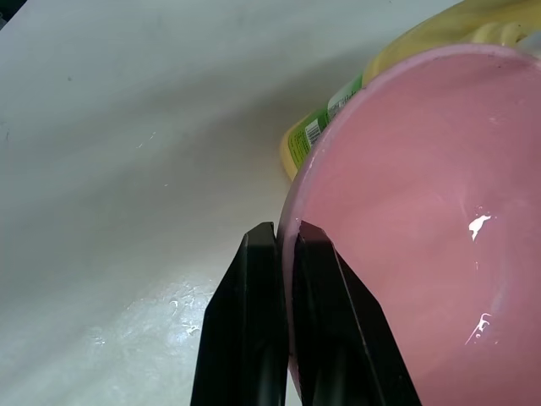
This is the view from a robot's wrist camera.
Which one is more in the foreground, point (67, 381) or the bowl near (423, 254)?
bowl near (423, 254)
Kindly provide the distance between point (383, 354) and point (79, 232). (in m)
0.225
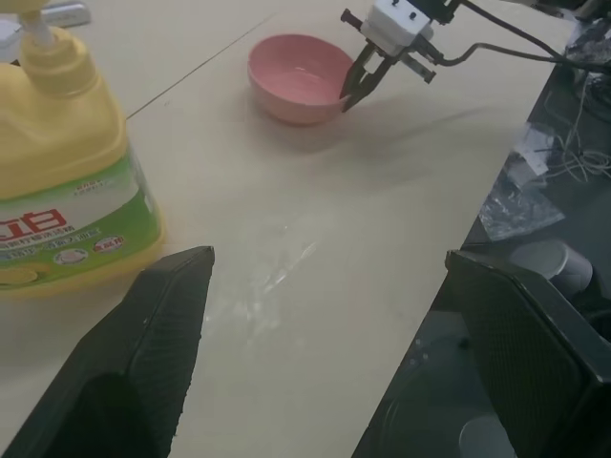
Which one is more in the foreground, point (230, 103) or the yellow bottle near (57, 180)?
yellow bottle near (57, 180)
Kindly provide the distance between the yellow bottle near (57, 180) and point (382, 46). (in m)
0.306
